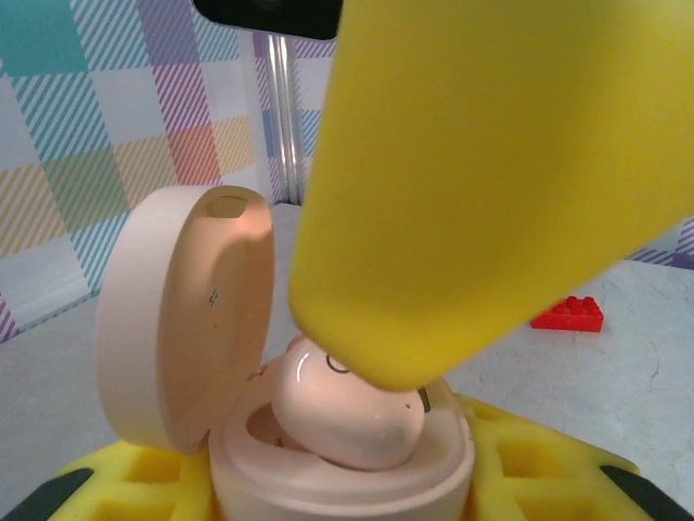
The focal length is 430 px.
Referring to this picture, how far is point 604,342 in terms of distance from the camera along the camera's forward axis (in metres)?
0.403

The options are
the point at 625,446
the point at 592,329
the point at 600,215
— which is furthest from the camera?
the point at 592,329

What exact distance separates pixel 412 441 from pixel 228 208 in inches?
1.80

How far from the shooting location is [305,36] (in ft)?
0.375

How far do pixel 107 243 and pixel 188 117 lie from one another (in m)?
0.223

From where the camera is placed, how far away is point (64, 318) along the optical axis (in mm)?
491

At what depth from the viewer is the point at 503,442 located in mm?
64

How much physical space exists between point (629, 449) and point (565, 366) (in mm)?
89

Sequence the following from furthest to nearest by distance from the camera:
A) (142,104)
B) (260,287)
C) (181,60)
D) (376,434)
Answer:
(181,60) > (142,104) > (260,287) > (376,434)

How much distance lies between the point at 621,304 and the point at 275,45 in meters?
0.662

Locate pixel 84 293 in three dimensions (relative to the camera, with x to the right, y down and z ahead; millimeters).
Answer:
(-330, 41, 543)

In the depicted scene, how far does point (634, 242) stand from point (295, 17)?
10.6cm

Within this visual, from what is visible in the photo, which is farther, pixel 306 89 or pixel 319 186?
pixel 306 89

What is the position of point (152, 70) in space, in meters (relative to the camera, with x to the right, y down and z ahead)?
(-0.257, -0.261, 0.575)

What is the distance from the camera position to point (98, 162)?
53.2 cm

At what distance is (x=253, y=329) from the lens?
0.092 metres

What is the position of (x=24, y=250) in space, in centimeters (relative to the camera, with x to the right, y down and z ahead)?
(-35.8, -1.3, 47.6)

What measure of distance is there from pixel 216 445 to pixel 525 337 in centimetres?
41.4

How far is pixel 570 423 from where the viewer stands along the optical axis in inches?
12.58

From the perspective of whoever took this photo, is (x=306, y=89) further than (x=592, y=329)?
Yes

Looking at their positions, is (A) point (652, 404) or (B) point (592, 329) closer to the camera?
(A) point (652, 404)

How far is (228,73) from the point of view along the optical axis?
0.694 meters

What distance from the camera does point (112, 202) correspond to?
0.557m
